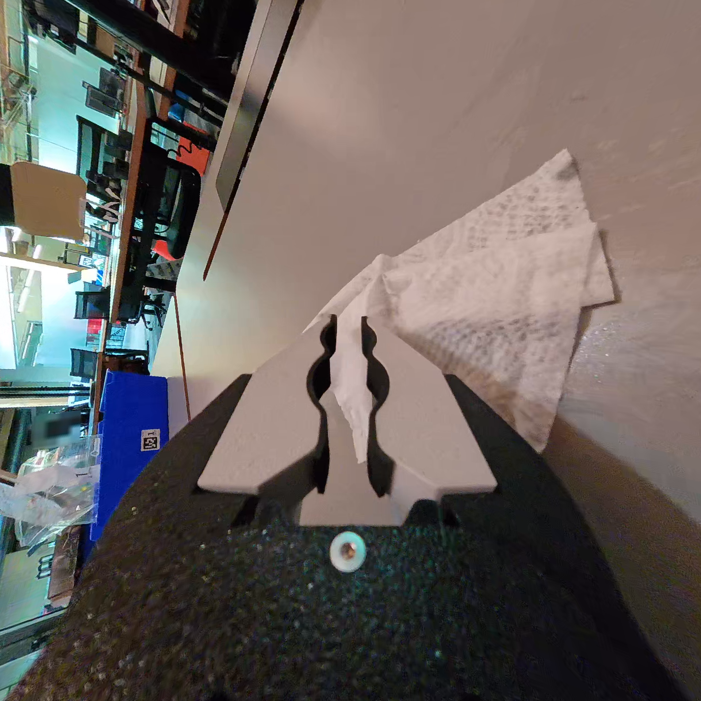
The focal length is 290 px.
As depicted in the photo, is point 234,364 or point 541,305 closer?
point 541,305

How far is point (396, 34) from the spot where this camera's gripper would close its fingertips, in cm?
19.9

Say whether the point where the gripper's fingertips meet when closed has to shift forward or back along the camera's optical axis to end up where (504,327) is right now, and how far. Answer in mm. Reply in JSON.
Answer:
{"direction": "back", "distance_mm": 25}

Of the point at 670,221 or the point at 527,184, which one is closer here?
the point at 670,221

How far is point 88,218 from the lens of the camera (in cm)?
182.9

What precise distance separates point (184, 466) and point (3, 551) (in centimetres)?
714.4

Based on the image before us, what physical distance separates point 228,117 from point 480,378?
56.0 centimetres

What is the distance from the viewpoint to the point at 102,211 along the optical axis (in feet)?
5.74

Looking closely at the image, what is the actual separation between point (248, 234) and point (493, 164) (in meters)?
0.30

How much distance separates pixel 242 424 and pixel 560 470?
0.11 metres

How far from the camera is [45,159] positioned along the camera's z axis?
4691 mm

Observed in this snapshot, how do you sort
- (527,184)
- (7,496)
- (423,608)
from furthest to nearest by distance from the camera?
1. (7,496)
2. (527,184)
3. (423,608)

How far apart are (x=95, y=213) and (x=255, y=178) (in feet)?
6.66

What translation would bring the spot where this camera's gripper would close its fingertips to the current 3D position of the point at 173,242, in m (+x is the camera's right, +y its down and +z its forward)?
(-1.213, -0.726, 1.860)

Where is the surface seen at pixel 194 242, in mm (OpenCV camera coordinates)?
(-298, -205, 560)

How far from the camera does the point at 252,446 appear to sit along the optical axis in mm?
73

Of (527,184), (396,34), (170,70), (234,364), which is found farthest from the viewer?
(170,70)

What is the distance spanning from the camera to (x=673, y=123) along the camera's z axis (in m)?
0.09

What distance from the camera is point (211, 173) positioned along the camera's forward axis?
1.659 ft

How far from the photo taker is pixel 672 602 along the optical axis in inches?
3.37

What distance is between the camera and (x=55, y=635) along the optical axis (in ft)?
0.15

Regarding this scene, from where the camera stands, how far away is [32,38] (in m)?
4.13

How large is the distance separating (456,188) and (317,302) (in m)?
0.13

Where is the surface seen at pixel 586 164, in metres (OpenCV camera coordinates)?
(0.088, -0.070, 0.110)

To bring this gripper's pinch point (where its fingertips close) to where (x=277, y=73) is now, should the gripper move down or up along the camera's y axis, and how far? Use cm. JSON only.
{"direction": "up", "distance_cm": 31.0}

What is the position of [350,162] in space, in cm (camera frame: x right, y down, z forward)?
(0.0, -14.0, 21.8)

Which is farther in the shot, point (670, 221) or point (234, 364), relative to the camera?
point (234, 364)
